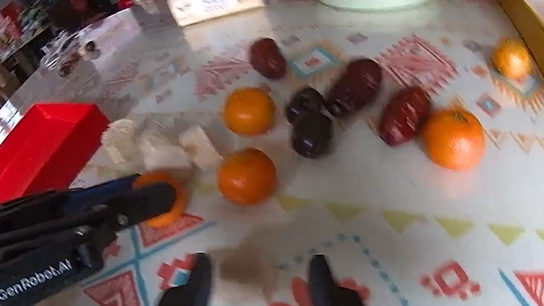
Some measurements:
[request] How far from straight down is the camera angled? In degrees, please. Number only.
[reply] 46
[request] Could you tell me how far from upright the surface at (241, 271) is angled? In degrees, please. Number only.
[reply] 90
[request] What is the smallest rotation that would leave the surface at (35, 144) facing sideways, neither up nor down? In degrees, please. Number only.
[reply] 89
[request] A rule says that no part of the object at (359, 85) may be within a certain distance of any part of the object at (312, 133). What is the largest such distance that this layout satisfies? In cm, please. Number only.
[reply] 1.4
